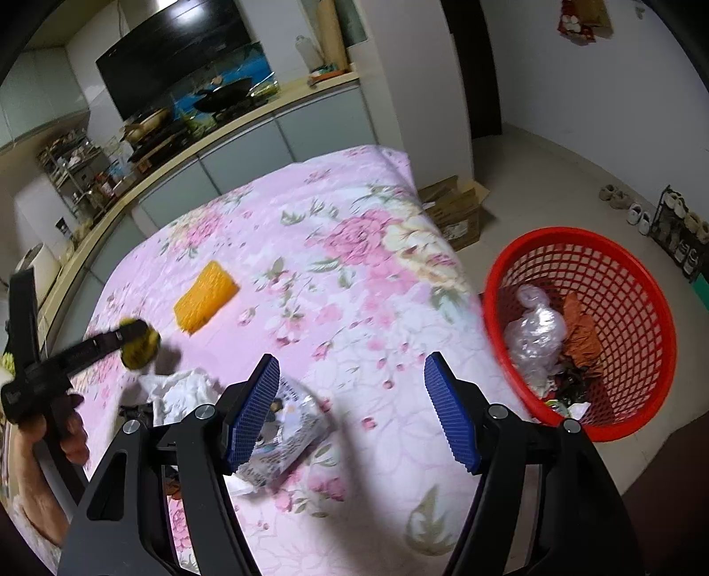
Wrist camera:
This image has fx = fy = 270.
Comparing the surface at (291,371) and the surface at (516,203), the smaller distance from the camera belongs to the surface at (291,371).
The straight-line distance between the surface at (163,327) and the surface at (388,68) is 95.9 centimetres.
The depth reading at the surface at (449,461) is 11.9 centimetres.
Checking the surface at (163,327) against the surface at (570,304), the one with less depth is the surface at (570,304).
